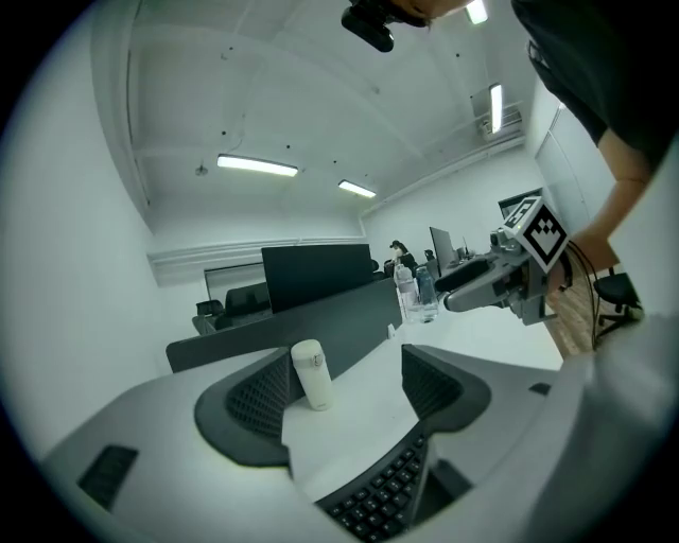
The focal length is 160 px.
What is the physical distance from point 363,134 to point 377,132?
0.913 ft

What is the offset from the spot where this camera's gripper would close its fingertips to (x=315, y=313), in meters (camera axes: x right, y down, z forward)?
(-0.084, 0.068, 0.339)

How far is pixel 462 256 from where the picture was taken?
9.575 feet

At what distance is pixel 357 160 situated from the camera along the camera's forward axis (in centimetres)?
313.2

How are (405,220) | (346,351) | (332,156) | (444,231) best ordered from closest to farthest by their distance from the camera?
1. (346,351)
2. (444,231)
3. (332,156)
4. (405,220)

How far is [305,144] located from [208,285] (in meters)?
3.16

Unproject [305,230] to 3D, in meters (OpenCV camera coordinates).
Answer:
(-0.902, -0.983, 3.778)

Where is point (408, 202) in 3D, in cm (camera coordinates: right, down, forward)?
(184.1, -190.9, 404.6)

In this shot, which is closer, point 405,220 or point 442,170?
point 442,170

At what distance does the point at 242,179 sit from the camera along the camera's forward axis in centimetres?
252.9

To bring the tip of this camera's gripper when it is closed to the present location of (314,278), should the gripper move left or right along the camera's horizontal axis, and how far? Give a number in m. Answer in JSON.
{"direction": "left", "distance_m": 0.119}

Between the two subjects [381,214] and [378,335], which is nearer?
[378,335]

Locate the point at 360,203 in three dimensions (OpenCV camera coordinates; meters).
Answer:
(0.582, -2.205, 4.947)

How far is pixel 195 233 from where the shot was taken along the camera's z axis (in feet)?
7.29

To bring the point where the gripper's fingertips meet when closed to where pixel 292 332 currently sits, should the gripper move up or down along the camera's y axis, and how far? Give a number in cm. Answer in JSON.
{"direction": "down", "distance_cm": 10.6}

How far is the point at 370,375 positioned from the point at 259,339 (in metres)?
0.34

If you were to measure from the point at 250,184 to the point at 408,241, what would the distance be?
160.03 inches

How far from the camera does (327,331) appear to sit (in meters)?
0.46

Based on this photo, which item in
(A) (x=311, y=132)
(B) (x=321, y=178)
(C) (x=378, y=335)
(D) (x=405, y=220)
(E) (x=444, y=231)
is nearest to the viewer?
(C) (x=378, y=335)

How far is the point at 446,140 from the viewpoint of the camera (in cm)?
270.7

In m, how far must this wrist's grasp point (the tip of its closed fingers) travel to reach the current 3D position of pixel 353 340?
0.46

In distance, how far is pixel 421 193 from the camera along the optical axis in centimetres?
376.7

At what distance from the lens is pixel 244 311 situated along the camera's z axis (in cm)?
94.0

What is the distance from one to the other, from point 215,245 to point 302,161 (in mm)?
2224

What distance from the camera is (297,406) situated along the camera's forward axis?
0.34 m

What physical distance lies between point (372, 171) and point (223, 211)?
11.515 feet

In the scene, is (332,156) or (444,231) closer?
(444,231)
